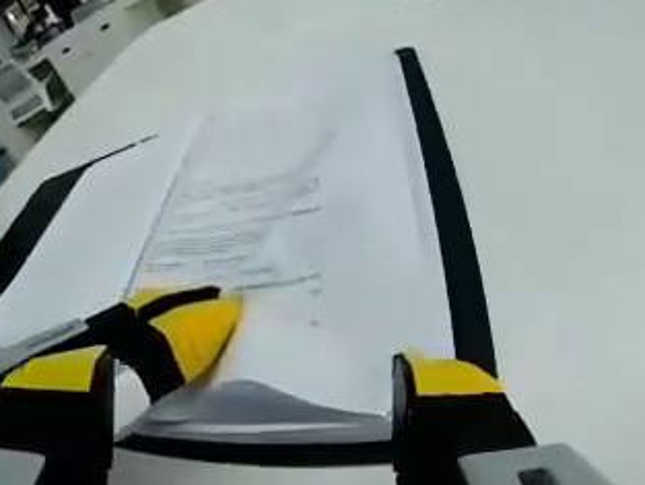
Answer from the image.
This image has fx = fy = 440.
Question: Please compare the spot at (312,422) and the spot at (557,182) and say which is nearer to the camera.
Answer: the spot at (312,422)

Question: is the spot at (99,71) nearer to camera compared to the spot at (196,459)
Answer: no

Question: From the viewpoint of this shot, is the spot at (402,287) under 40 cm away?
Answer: yes

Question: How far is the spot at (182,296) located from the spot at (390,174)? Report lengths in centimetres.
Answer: about 12.6 cm

